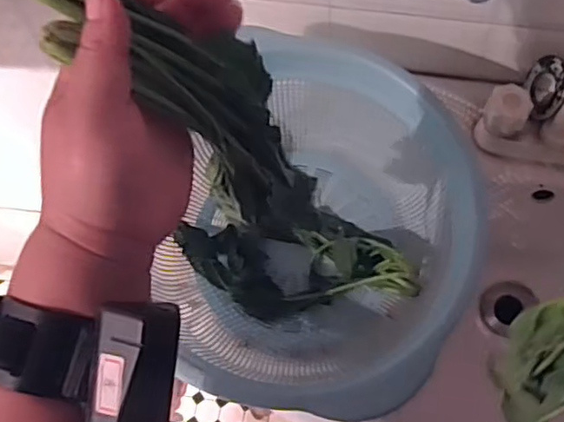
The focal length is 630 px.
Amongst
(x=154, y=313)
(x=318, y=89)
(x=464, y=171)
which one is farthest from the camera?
(x=318, y=89)

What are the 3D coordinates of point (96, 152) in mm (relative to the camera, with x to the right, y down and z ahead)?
(-75, -24, 267)

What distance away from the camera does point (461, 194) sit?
0.477 m

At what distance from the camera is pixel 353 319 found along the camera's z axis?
1.802 feet

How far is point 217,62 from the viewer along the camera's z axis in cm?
32.3

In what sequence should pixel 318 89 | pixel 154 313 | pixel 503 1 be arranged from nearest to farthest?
pixel 154 313 < pixel 503 1 < pixel 318 89

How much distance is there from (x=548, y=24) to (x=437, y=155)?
15.4 cm

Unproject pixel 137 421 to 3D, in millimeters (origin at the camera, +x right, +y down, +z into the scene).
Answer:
(-58, 86, 258)

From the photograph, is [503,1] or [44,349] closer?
[44,349]

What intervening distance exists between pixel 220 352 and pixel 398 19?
1.081ft

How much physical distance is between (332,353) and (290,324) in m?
0.045

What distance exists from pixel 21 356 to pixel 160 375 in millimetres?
59

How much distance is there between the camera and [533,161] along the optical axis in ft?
1.897

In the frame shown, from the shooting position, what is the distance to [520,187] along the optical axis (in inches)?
23.22

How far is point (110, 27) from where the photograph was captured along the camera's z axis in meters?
0.262

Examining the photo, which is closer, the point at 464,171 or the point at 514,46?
the point at 464,171

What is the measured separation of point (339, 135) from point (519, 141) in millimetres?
168

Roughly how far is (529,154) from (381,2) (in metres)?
0.196

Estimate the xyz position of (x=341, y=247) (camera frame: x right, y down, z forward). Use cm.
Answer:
(5.2, 3.2, 54.0)

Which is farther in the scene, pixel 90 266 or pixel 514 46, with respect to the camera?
pixel 514 46

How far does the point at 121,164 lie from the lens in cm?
27.1

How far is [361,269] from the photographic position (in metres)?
0.542

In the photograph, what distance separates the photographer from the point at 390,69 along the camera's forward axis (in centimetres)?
49.8
